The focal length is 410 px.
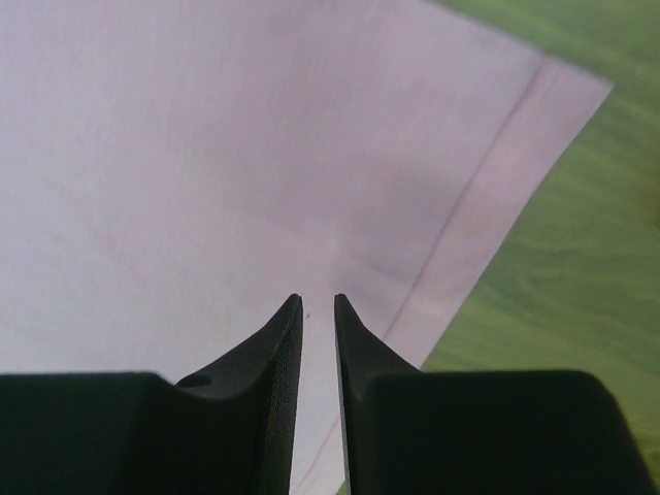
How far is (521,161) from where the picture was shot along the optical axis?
156 millimetres

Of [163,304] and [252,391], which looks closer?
[252,391]

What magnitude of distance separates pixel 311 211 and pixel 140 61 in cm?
8.8

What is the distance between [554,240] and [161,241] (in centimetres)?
17.3

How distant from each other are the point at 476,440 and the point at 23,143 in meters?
0.213

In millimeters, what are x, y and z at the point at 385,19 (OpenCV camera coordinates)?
(18, -80, 140)

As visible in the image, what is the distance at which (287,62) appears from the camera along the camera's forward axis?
149 mm

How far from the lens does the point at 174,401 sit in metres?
0.039

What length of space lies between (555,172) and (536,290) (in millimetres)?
53

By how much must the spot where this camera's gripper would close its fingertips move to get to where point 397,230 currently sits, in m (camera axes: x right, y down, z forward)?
(0.033, -0.028, 0.025)

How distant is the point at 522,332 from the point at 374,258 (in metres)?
0.079

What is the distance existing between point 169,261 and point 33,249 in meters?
0.070

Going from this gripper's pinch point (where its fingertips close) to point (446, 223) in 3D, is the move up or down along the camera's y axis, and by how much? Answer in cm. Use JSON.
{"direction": "up", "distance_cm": 3.1}

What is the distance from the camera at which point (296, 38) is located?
14.5 centimetres

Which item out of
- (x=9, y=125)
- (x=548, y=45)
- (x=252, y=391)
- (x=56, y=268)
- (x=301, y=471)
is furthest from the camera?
(x=301, y=471)

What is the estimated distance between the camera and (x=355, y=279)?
18.7 cm

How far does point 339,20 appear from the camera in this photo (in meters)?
0.141

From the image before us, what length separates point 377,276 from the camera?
0.608 ft

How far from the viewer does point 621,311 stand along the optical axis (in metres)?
0.179

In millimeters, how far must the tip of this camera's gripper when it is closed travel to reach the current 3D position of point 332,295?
44

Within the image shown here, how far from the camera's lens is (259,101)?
6.16 inches

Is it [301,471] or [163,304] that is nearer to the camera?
[163,304]

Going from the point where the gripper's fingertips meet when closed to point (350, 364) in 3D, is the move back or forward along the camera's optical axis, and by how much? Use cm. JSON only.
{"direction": "back", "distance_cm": 6.4}

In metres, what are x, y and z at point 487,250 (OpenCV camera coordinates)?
(0.066, 0.000, 0.174)

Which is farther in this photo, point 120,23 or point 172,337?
point 172,337

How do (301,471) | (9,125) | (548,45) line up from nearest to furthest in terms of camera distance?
(548,45) < (9,125) < (301,471)

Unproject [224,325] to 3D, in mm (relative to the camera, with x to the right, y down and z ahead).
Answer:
(-55, 38, 208)
